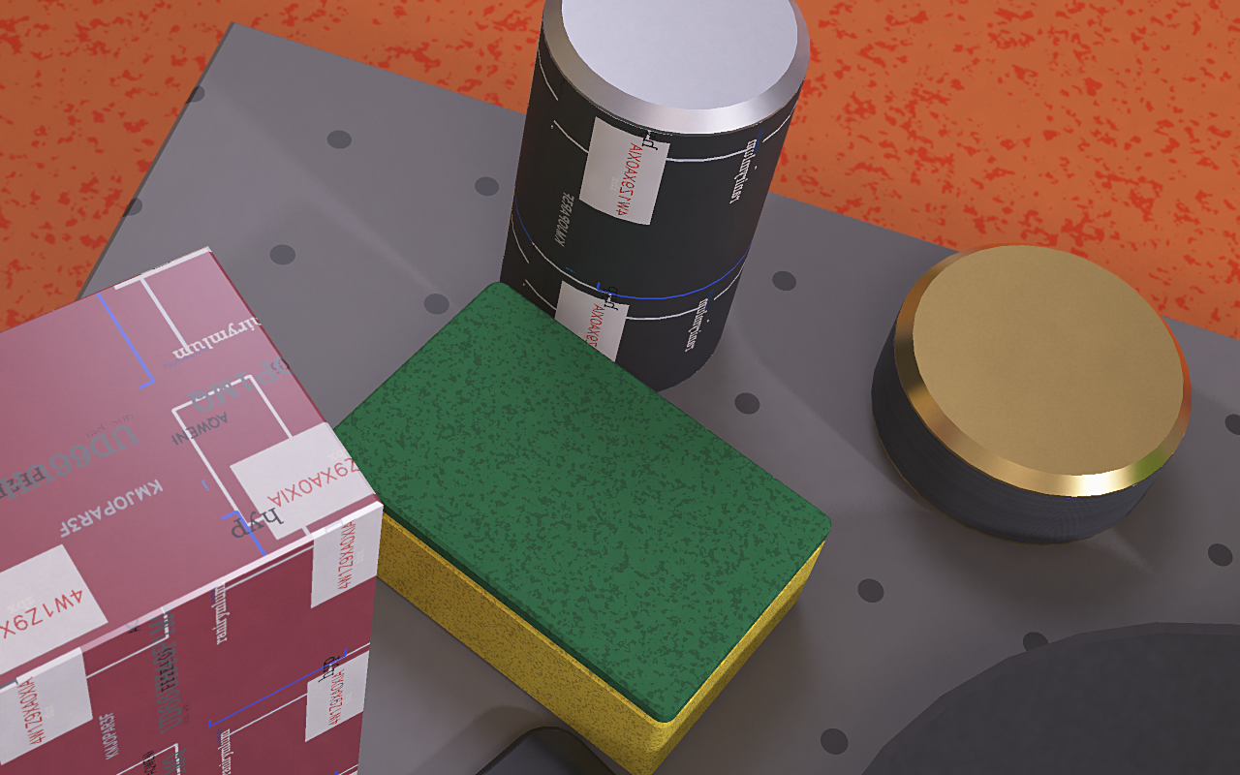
[request] Could you estimate how much farther point (1238, 514) is from the camera than point (31, 685), in centimeters? Answer in JSON.
[reply] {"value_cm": 24.5}
[request] I'm wondering how far the sponge at (576, 525) is from the can at (1030, 393). Report lengths in centimeters. Answer in JSON.
[reply] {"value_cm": 13.6}
[request] 20 cm: is the sponge at (576, 525) farther than that from the camera? Answer in JSON.
[reply] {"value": true}
[request] The can at (1030, 393) is how far from the camera, in centimeters? Answer in JSON.
[reply] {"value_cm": 55.7}
[request] Which object lies further away from the lens, point (893, 358) or point (817, 86)? Answer in JSON.
[reply] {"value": "point (817, 86)"}
[request] Which is closest to the camera between point (187, 665) and point (494, 341)? Answer in JSON.
[reply] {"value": "point (187, 665)"}
